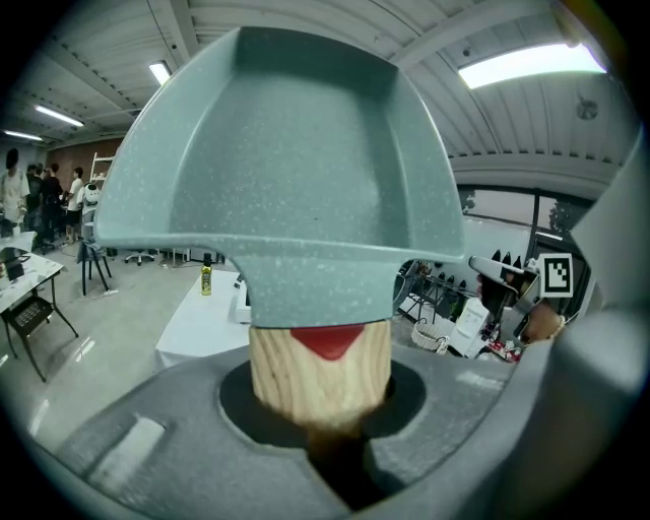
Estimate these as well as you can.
(1) What's the distance from my viewpoint to the point at <404, 335>? Tell me briefly.
Solution: Close to 1.99 meters.
(2) What's the distance from my viewpoint to the point at <401, 339>? Tell me briefly.
Solution: Close to 1.88 meters.
(3) What's the distance from my viewpoint to the point at <394, 334>? Tell me briefly.
Solution: Close to 2.01 meters.
(4) What's the distance from my viewpoint to the point at <421, 305>? Tell me briefly.
Solution: Close to 1.86 meters.
(5) What's the distance from my viewpoint to the point at <404, 339>? Tell me briefly.
Solution: Close to 1.87 meters.
(6) What's the distance from my viewpoint to the point at <416, 338>? Tell me briefly.
Solution: Close to 1.42 meters.
